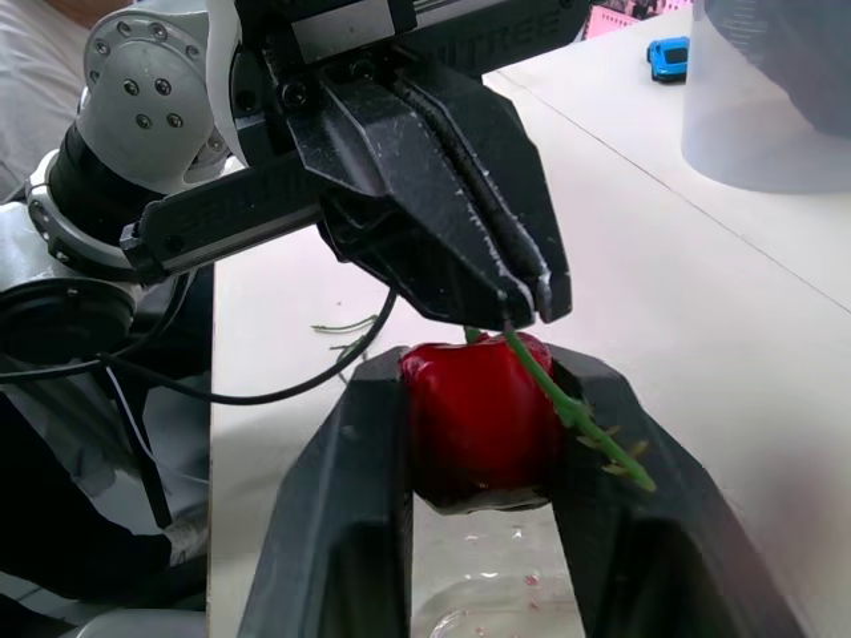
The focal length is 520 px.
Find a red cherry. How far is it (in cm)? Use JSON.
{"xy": [474, 425], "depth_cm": 7.2}
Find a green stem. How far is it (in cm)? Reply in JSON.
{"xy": [576, 408], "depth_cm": 6.9}
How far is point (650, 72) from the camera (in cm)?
58.0
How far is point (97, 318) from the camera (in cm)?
24.7
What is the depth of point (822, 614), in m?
0.202
